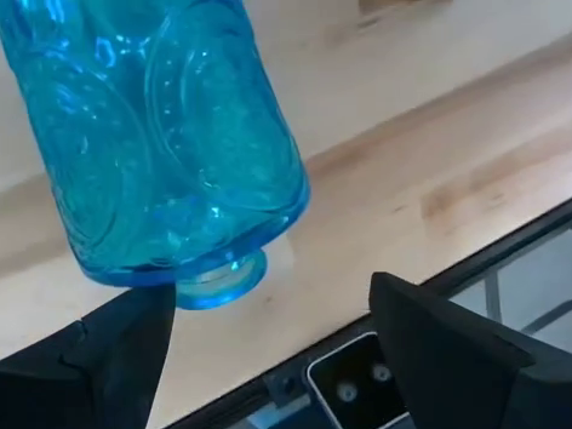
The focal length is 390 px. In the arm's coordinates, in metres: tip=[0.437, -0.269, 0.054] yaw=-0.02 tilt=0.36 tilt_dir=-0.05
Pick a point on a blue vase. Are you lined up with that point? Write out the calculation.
Blue vase: at (169, 146)
Where the gripper would land: (218, 221)
Offset right in the image ≈ -0.026 m
Offset up in the image ≈ 0.040 m
Image right, in the arm's axes = (cos(yaw), sin(yaw)) = (cos(-0.02), sin(-0.02)) = (1.000, -0.020)
Image up, in the arm's axes = (-sin(yaw), cos(yaw)) = (0.020, 1.000)
Move = offset right × image right + offset up × image up = -0.026 × (1.000, -0.020) + 0.040 × (0.020, 1.000) = (-0.025, 0.041) m
Goal = tip + move = (0.437, -0.269) + (-0.025, 0.041) = (0.412, -0.228) m
Length of the move = √((-0.025)² + 0.041²) = 0.048 m
Lined up (within 0.02 m)? 0.048 ≥ 0.02, so no
